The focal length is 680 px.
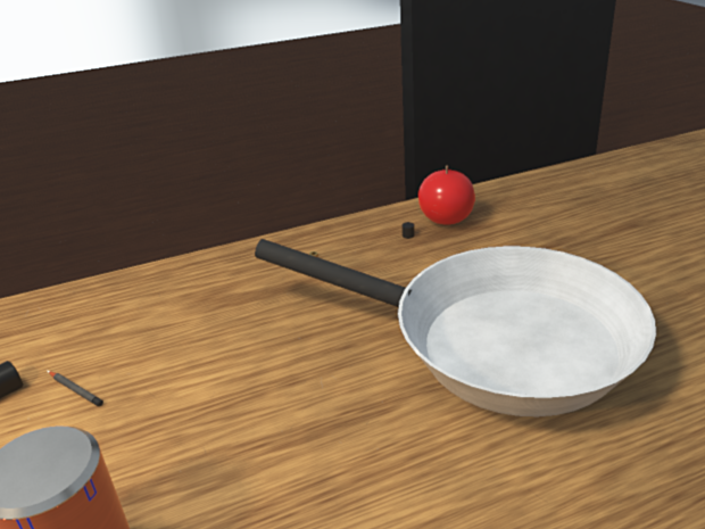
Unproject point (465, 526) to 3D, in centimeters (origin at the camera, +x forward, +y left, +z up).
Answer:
(50.3, -8.4, -19.4)

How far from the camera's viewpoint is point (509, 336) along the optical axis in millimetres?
680

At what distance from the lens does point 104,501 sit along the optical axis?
1.476ft

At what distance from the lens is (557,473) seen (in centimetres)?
53.7

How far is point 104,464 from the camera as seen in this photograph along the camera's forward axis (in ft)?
1.493

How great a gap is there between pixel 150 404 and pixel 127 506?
0.115m

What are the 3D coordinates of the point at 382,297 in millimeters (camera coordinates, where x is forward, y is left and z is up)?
(694, -31, -34)

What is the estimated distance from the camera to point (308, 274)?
0.719 meters

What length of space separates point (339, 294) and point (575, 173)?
445 mm

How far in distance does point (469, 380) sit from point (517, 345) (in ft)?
0.238

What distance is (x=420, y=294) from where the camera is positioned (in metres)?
0.704

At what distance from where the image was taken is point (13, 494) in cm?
42.1

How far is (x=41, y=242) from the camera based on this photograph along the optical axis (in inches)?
104.15

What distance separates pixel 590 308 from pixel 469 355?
14.8 centimetres

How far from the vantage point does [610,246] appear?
32.24 inches

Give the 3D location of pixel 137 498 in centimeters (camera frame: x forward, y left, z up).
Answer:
(54.9, 17.0, -18.5)

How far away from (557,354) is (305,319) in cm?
26.4
